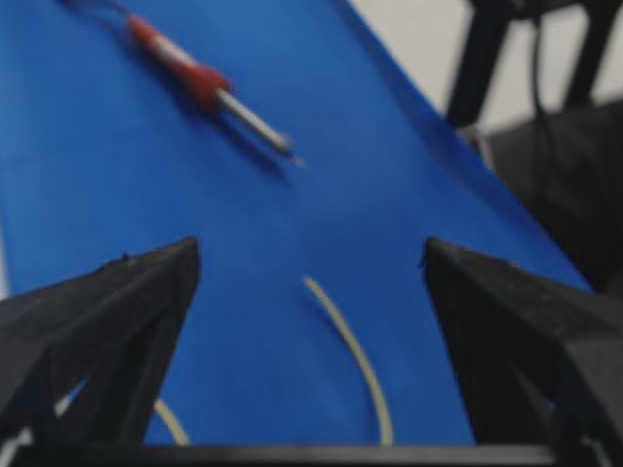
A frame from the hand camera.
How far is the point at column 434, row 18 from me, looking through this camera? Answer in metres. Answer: ~0.784 m
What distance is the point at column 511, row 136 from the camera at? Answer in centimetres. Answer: ~58.1 cm
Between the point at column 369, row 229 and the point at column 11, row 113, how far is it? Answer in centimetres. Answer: ~27.7 cm
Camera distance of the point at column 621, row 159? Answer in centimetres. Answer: ~54.6 cm
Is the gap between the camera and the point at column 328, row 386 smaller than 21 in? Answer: Yep
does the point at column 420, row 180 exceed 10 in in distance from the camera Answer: Yep
